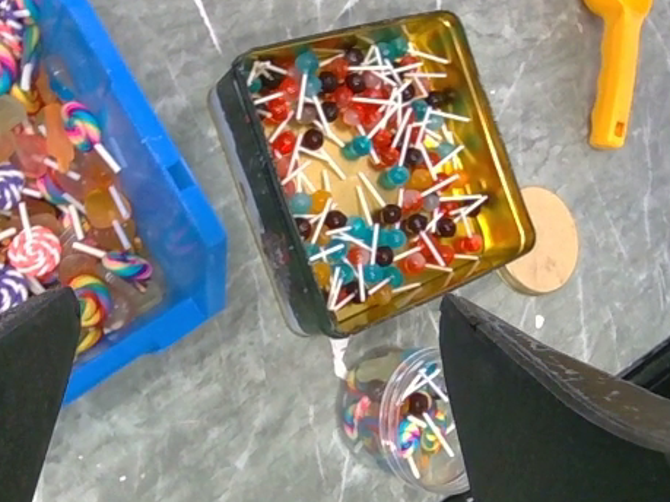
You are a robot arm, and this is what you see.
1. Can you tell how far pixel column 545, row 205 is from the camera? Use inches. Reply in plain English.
Along the camera's viewing axis, pixel column 545, row 205 is 19.8 inches out.
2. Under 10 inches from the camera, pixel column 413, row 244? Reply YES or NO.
NO.
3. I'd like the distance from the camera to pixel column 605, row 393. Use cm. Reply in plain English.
Along the camera's viewing axis, pixel column 605, row 393 is 9.3 centimeters out.
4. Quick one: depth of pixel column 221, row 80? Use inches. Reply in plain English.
The depth of pixel column 221, row 80 is 14.5 inches.
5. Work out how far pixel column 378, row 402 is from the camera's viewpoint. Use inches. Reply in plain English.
From the lens, pixel column 378, row 402 is about 14.8 inches away.
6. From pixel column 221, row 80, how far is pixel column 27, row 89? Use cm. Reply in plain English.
Taking depth into account, pixel column 221, row 80 and pixel column 27, row 89 are 13.0 centimeters apart.
